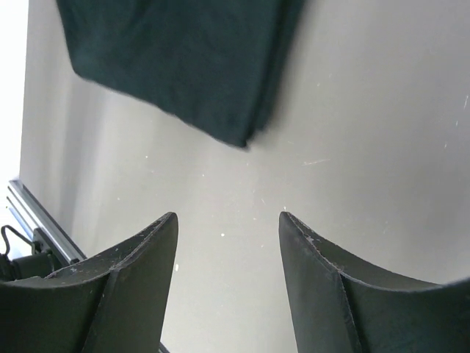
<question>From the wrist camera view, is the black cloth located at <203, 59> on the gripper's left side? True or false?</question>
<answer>true</answer>
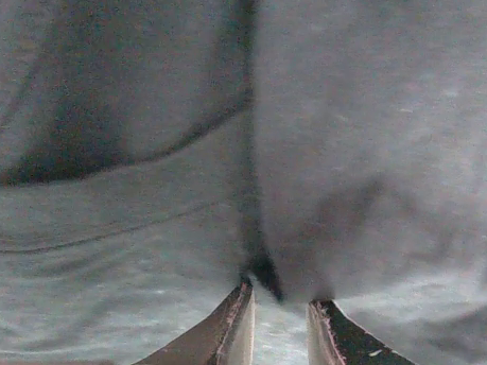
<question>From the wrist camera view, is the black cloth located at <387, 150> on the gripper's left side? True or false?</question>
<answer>false</answer>
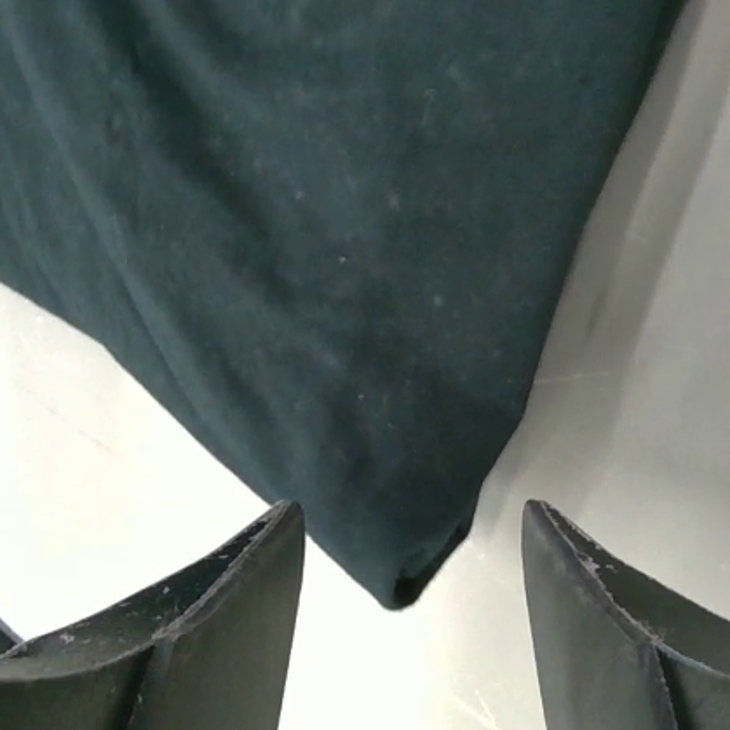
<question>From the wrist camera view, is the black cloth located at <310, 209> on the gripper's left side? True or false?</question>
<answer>true</answer>
